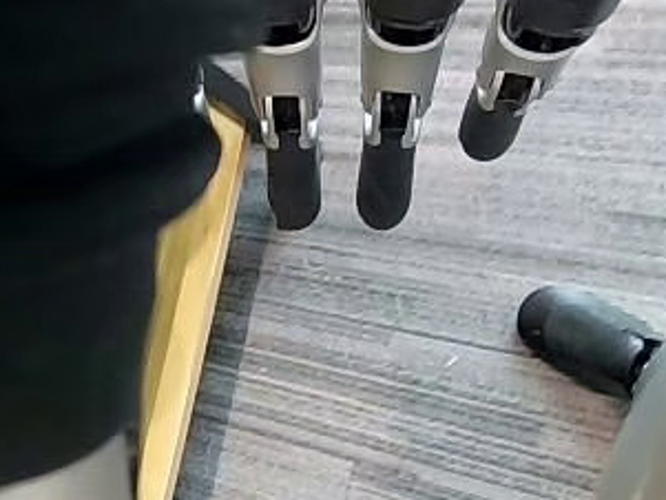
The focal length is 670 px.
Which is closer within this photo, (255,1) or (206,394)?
(255,1)

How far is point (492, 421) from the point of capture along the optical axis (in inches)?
21.92

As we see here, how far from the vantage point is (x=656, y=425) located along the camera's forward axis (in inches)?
5.22

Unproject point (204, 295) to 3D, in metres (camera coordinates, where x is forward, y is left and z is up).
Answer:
(0.582, 0.111, -0.040)

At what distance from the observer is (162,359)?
0.58 m

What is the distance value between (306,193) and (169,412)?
1.495 feet

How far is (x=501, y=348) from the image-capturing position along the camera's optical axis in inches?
22.16

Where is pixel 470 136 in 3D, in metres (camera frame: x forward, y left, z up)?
(0.168, -0.035, 0.029)

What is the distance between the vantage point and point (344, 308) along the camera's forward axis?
62.6cm

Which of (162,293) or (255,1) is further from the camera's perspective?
(162,293)

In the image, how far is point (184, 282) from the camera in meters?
0.58

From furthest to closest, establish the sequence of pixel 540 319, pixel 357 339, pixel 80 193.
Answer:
pixel 357 339 > pixel 540 319 > pixel 80 193

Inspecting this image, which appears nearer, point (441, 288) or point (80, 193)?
point (80, 193)

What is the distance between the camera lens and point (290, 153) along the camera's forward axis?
0.513 ft

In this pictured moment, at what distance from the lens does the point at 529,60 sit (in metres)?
0.12

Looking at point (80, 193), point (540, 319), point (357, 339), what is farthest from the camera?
point (357, 339)

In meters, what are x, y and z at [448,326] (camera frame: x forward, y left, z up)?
(0.584, -0.101, -0.067)

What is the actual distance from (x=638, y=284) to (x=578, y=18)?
48.0cm

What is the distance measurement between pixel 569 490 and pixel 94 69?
1.829ft

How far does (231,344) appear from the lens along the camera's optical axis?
66.9 cm

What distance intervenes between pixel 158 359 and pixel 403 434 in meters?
0.22

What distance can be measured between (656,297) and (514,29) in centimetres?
47.5
